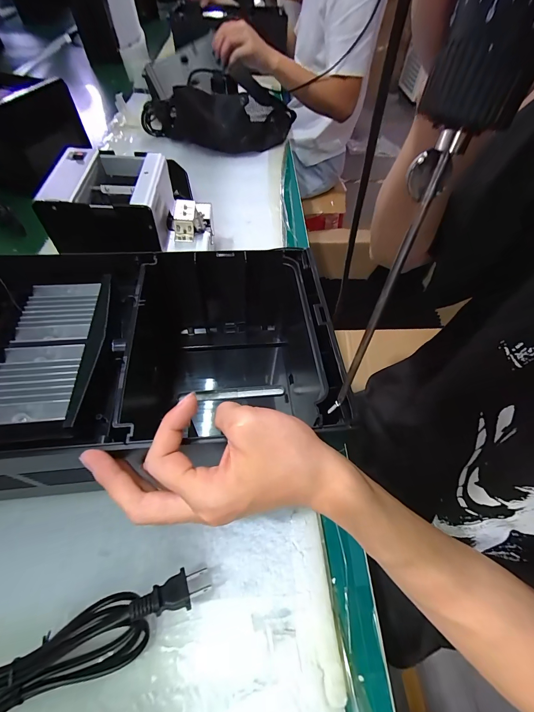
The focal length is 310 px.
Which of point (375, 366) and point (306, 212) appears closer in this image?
point (375, 366)

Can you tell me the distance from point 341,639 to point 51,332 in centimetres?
35.2

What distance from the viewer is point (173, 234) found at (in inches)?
16.23

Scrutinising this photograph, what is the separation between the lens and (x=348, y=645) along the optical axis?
0.254 meters

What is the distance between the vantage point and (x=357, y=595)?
0.272m

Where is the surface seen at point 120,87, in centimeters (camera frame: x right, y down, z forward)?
(-58.6, -107.4, 122.1)

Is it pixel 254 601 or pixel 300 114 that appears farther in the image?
pixel 300 114

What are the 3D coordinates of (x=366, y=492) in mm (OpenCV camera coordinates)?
(61, 84, 187)

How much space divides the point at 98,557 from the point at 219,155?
2.491 ft

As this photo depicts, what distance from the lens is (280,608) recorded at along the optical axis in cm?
25.8

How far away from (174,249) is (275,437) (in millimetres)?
315

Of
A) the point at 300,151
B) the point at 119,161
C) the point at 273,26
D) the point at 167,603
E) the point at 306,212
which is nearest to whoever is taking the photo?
the point at 167,603

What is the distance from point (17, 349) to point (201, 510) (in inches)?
8.05

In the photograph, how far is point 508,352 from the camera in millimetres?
217

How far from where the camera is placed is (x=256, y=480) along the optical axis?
173 millimetres

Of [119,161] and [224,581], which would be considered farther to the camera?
[119,161]

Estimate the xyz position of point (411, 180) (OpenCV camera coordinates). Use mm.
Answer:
(62, -76, 132)

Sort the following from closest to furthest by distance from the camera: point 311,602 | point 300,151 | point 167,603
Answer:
point 167,603 → point 311,602 → point 300,151

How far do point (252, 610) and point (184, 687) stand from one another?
6.6 centimetres

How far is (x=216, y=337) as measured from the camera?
0.400m

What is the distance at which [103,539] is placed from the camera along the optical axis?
0.280 metres

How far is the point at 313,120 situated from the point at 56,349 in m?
1.143

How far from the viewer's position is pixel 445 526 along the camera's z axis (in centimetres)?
25.0
